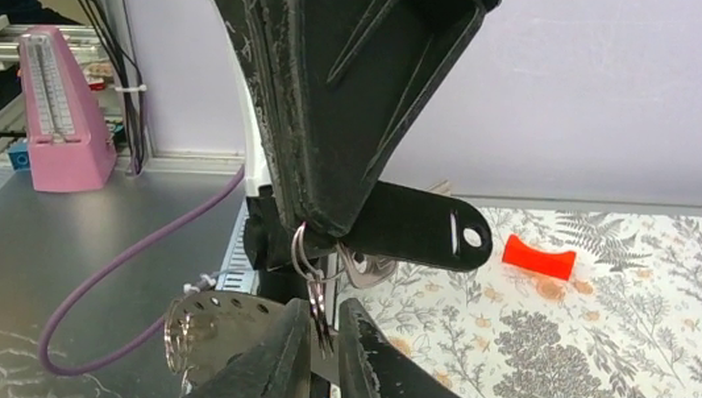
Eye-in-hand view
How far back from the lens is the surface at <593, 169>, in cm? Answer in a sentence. From the viewpoint of this photo, the surface at <593, 169> is 84.3 centimeters away.
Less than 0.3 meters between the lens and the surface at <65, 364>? no
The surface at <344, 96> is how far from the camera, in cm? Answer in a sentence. Seen from the camera, the surface at <344, 96> lies at a depth of 14.8 centimeters.
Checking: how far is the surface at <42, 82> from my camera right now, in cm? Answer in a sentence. In this image, the depth of the surface at <42, 82> is roughly 69.9 centimeters.
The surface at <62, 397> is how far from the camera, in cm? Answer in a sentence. The range from the camera to the surface at <62, 397> is 47.8 centimeters.
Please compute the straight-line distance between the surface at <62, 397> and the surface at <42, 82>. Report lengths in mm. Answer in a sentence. The actual distance between the surface at <62, 397> and the surface at <42, 82> is close to 409 millimeters.
